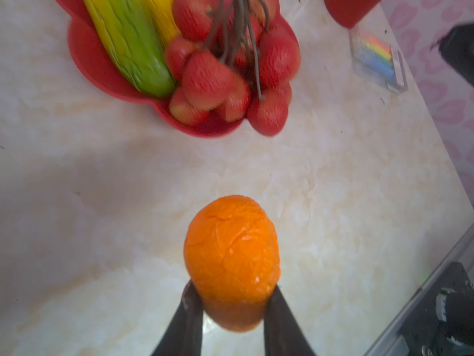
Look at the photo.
> Not the length, the width: how wide is the orange ball at (232, 241)? I need it in millimetres.
35
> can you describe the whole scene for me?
it's a view down onto a pale, marbled tabletop, with a wrinkly orange object at the gripper's dark fingers near the bottom. a red bowl at the top holds strawberry-like red fruit and something long in green and yellow. there's a small see-through item with rainbow colours at the upper right, next to a pink patterned area, and some dark gear at the lower right.
> Is the orange ball at (232, 241) nearer to the camera than the fruit bowl at (84, 55), or the other way round?
orange ball
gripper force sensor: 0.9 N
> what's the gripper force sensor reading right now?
it's reading 0.9 N.
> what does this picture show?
a gripper with dark fingers at an orange, wrinkly round object over a pale marbled surface, with a red bowl of fruit near the top.
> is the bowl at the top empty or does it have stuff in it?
full of fruit
